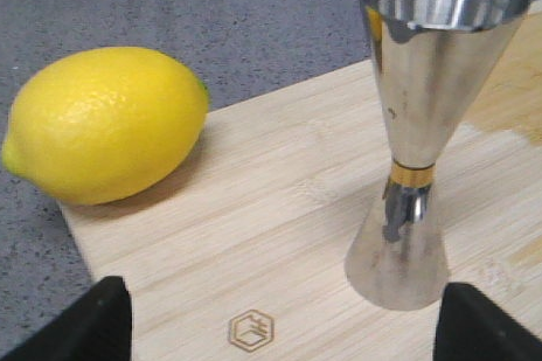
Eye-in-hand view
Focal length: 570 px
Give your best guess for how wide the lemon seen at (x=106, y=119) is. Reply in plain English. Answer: I'd say 3 inches.
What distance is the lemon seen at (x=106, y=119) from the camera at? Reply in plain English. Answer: Estimated at 9 inches.
